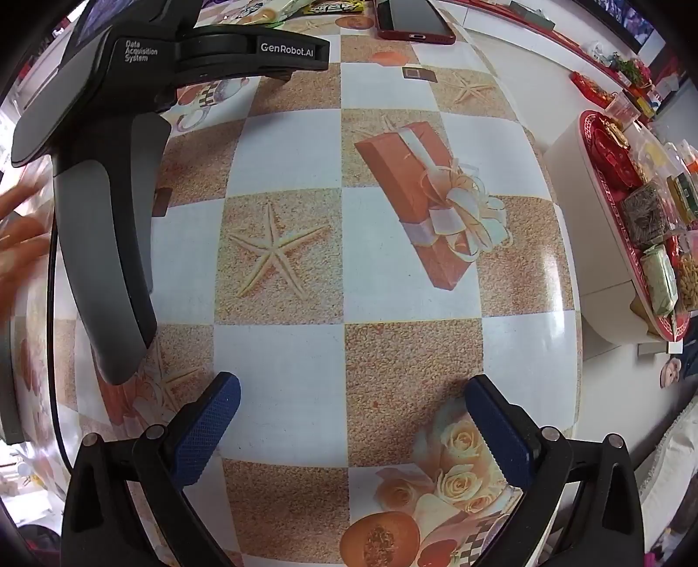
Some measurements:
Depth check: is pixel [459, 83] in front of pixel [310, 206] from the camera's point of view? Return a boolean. False
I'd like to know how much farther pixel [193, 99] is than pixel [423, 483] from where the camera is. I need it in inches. 1.6 in.
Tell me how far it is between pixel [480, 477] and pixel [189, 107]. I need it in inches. 12.6 in.
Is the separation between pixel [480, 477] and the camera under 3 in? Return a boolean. False
